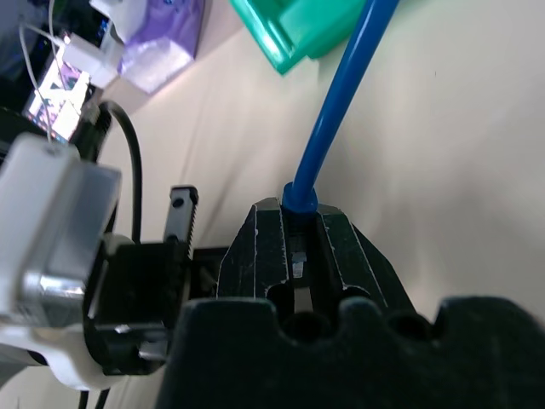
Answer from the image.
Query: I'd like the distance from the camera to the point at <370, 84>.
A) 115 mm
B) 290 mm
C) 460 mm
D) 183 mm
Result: D
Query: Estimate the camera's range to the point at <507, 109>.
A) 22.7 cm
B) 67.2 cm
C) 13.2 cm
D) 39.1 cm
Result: C
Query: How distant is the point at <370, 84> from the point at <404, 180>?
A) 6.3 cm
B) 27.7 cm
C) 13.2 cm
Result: A
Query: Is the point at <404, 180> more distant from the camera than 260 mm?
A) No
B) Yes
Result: A
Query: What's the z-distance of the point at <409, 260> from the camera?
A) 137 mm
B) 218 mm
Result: A
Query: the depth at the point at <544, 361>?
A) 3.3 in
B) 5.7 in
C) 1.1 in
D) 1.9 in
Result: D
